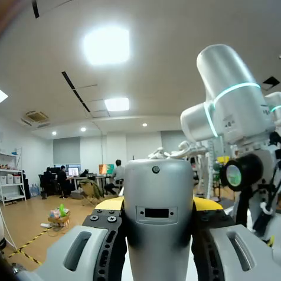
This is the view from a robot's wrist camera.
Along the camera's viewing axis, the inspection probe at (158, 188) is 0.07 metres out.
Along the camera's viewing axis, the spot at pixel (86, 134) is 4.86 metres out.
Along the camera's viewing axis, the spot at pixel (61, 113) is 3.11 metres out.
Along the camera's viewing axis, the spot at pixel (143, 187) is 0.07 metres out.
